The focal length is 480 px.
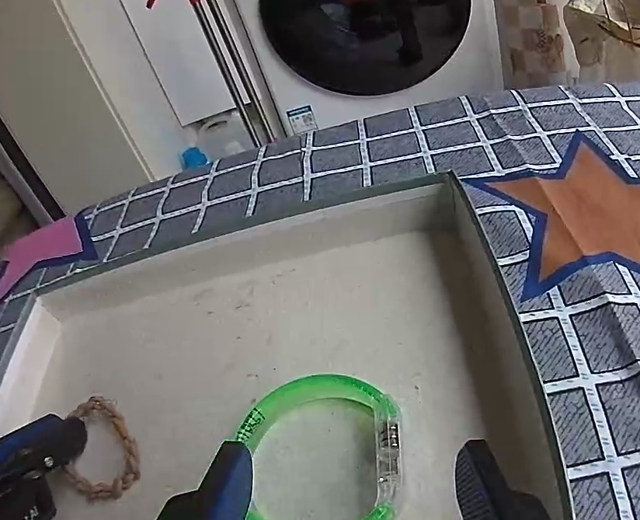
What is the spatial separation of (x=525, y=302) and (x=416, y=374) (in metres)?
0.064

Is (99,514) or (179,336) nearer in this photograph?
(99,514)

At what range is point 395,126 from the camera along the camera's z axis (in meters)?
0.365

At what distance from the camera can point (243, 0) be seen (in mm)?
1005

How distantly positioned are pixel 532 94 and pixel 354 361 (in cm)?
27.0

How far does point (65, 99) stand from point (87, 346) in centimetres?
79.3

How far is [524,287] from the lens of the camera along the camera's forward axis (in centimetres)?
21.9

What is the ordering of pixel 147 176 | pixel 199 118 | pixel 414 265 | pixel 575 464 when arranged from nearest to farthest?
pixel 575 464
pixel 414 265
pixel 147 176
pixel 199 118

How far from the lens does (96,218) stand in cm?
41.4

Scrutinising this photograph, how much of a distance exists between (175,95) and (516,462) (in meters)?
1.252

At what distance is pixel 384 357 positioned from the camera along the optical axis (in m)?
0.211

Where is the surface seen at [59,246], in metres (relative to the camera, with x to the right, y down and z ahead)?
(-0.248, -0.020, 0.409)

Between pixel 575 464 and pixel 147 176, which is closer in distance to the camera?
pixel 575 464

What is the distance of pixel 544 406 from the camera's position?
139 millimetres

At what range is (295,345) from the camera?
23.1cm

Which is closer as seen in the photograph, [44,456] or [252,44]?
[44,456]

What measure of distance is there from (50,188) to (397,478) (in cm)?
110.1

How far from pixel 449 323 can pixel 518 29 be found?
1177 millimetres

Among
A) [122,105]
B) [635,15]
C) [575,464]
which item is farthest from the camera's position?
[122,105]

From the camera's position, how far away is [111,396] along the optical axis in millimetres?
243

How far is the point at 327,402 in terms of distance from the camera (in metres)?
0.201

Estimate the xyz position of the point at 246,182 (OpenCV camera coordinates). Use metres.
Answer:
(-0.057, -0.061, 0.364)

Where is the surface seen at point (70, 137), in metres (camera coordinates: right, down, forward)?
(-0.540, -0.281, 0.919)
